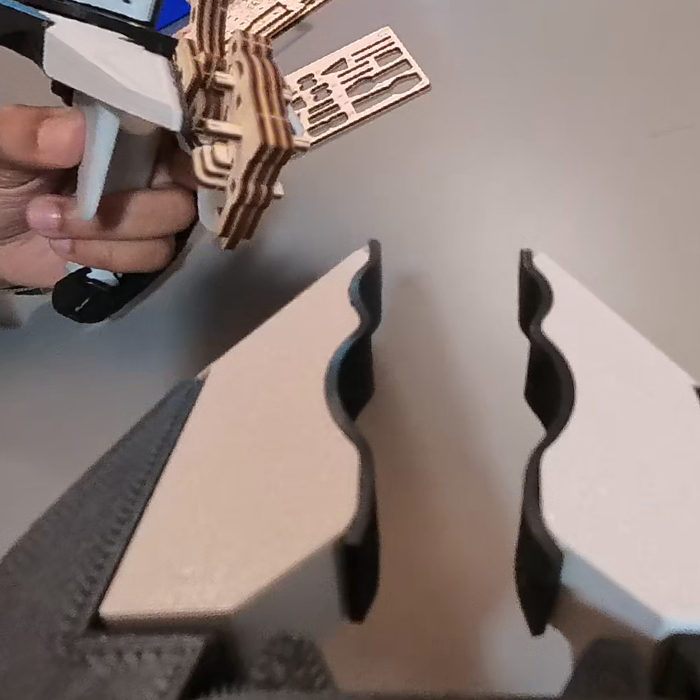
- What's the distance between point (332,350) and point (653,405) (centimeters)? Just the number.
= 4.8
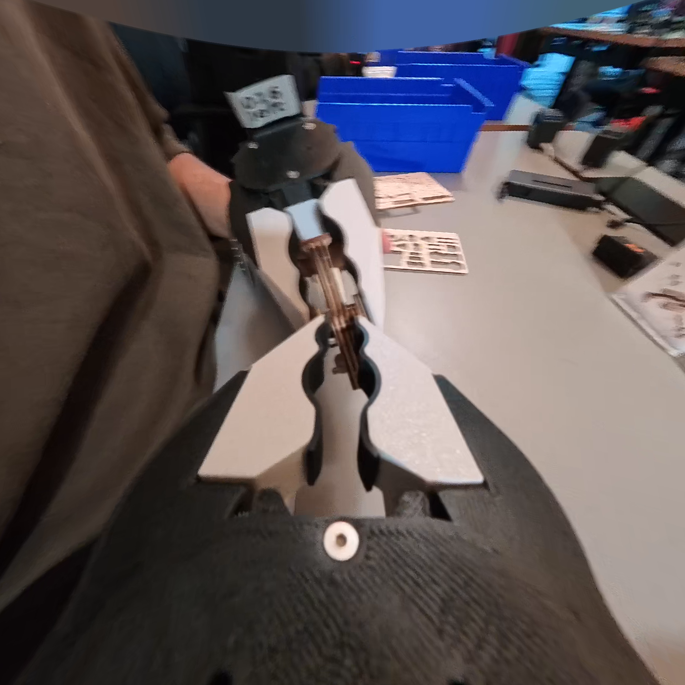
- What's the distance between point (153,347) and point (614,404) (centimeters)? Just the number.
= 37.1
